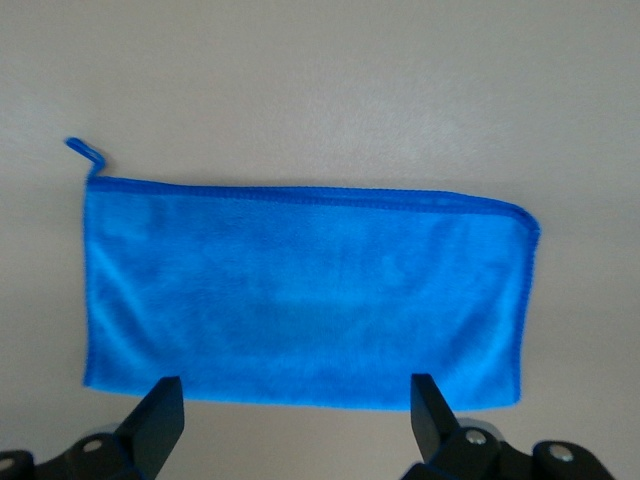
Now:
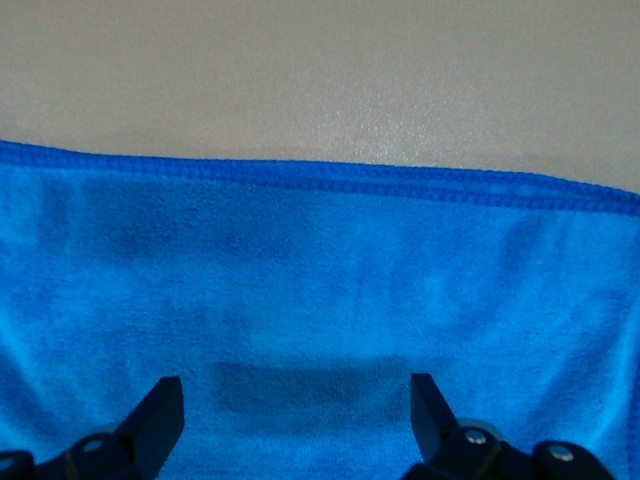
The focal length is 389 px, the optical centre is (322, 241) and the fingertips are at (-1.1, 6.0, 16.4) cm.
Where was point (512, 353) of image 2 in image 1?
[438, 303]
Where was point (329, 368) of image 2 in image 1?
[324, 313]
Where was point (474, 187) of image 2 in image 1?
[410, 200]
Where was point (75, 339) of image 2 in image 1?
[169, 297]
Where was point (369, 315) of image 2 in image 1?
[348, 280]
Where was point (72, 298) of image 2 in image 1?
[168, 272]
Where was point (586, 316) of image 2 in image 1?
[484, 279]
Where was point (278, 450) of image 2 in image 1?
[293, 366]
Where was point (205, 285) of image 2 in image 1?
[247, 263]
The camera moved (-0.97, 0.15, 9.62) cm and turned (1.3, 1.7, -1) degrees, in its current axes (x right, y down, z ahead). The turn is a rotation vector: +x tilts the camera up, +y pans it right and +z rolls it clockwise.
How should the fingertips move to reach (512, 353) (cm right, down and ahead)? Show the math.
Match in image 1: (438, 303)
Lens distortion: small
With the camera's turn undone = (438, 303) rotated by (-1.3, -1.7, 1) degrees = (425, 313)
Disparity in x = 425 - 512 = -87 px
Pixels from centre = 425 - 322 = 103 px
Depth = (focal length * move right - pixels from centre * move ahead) / disparity = (389 * (-0.97) - 103 * 9.62) / (-87) = (-377.33 - 990.86) / (-87) = -1368.19 / (-87) = 15.7 cm
Right of the camera: about 7.8 cm
Down from the camera: about 4.6 cm
Offset = (right, down, depth) - fingertips = (7.8, 4.6, 15.7) - (-1.1, 6.0, 16.4) = (8.9, -1.4, -0.7) cm
Between the fingers? no
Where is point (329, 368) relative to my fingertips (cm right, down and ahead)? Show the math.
Match in image 1: (324, 313)
Lens distortion: small
With the camera's turn undone = (324, 313) rotated by (-1.3, -1.7, 1) degrees = (311, 322)
Disparity in y = 322 - 368 = -46 px
Pixels from centre = 322 - 241 = 81 px
Depth = (focal length * move down - pixels from centre * move ahead) / disparity = (389 * 0.15 - 81 * 9.62) / (-46) = (58.35 - 779.22) / (-46) = -720.87 / (-46) = 15.7 cm
Right of the camera = (x - centre x) * depth / focal length = (329 - 322) * 15.7 / 389 = 0.3 cm
Down from the camera = (y - centre y) * depth / focal length = (368 - 241) * 15.7 / 389 = 5.1 cm
Offset = (right, down, depth) - fingertips = (0.3, 5.1, 15.7) - (-1.1, 6.0, 16.4) = (1.4, -0.9, -0.7) cm
Between the fingers? yes
